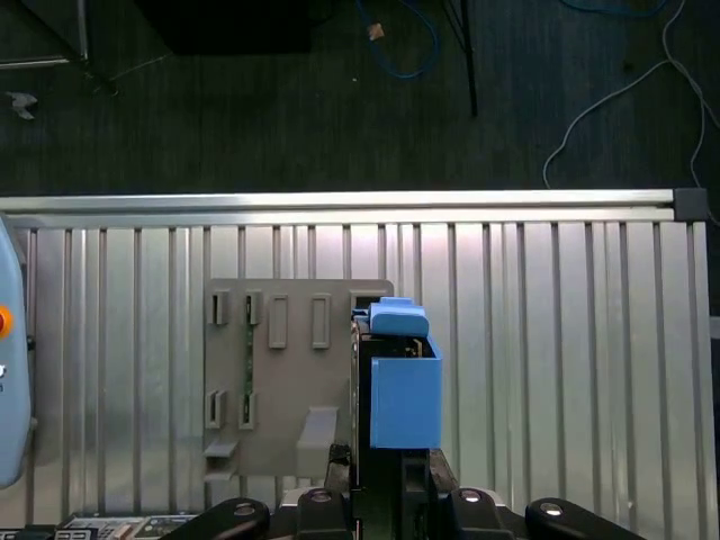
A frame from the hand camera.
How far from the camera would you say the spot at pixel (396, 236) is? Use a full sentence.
The depth of the spot at pixel (396, 236) is 50.8 centimetres.

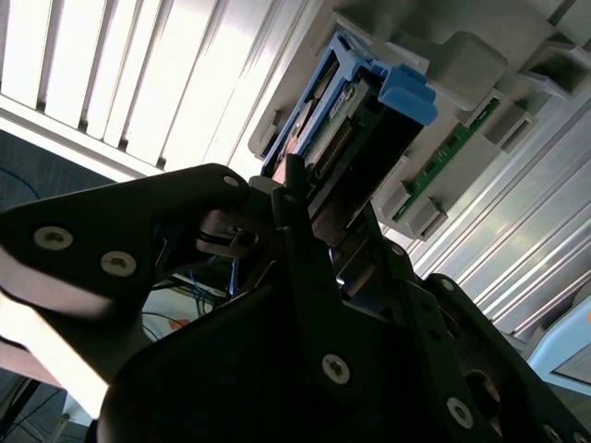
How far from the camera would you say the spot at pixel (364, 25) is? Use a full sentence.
The depth of the spot at pixel (364, 25) is 28.9 centimetres.

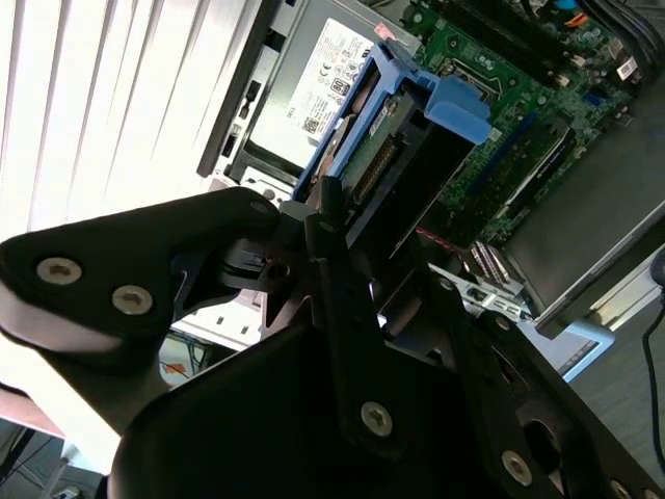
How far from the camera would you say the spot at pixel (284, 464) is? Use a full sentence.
The depth of the spot at pixel (284, 464) is 6.0 centimetres.

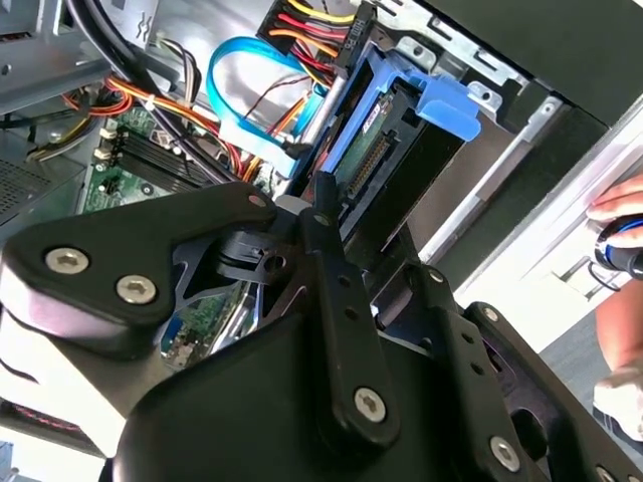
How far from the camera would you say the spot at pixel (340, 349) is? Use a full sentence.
The depth of the spot at pixel (340, 349) is 7.2 centimetres.

